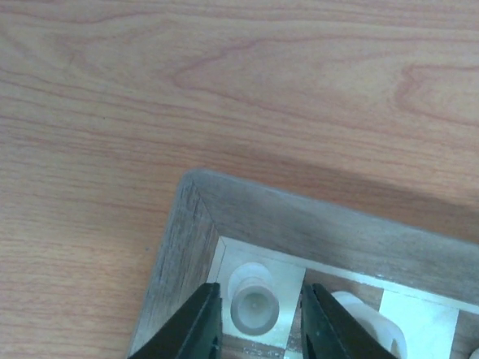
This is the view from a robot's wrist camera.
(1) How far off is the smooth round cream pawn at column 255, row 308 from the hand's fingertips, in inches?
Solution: Right now, the smooth round cream pawn at column 255, row 308 is 0.5 in from the gripper tips.
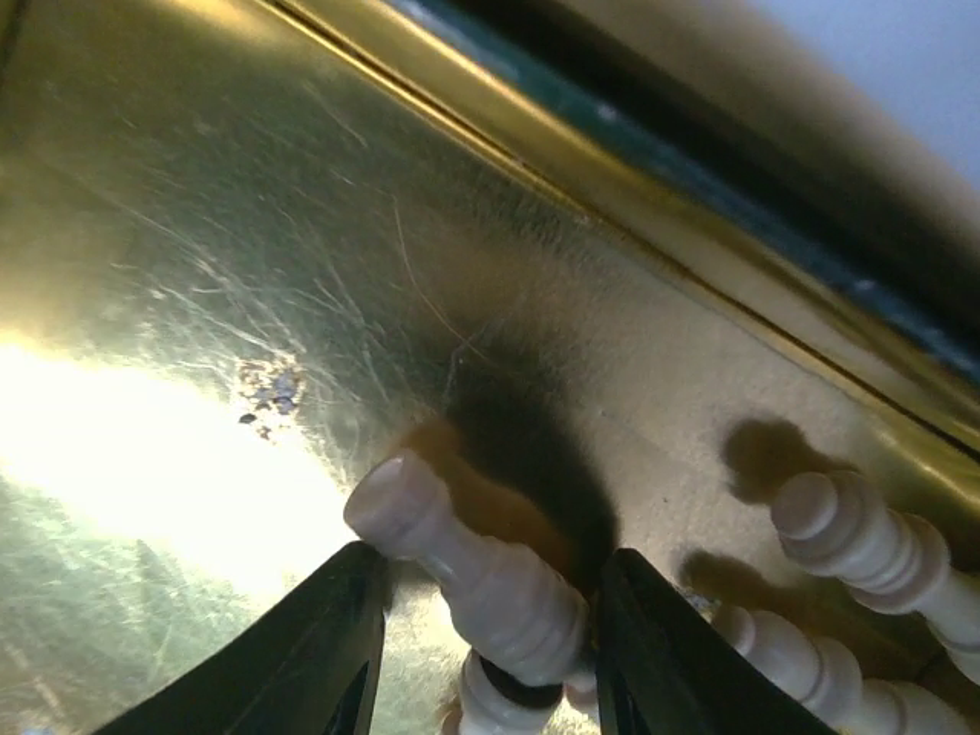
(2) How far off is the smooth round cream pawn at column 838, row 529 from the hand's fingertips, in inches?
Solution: Right now, the smooth round cream pawn at column 838, row 529 is 1.9 in from the gripper tips.
